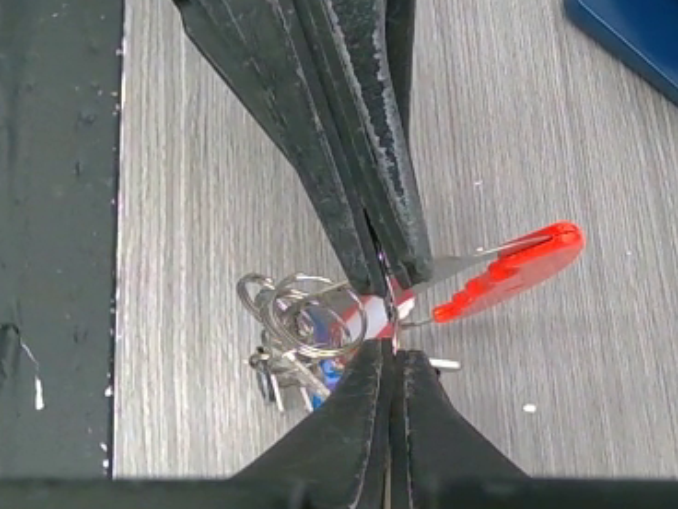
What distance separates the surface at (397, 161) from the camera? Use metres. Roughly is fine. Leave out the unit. 0.12
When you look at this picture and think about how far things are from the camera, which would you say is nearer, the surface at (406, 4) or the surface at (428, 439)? surface at (428, 439)
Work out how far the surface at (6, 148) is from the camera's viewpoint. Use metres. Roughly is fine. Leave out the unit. 0.35
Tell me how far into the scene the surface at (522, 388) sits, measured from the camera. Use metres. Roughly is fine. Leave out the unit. 0.33
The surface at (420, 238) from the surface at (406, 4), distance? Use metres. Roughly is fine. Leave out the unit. 0.06
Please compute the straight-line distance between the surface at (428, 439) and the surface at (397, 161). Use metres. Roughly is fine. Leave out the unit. 0.05
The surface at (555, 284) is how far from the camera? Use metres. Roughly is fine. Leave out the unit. 0.35
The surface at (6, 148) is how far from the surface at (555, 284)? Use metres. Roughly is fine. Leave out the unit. 0.27
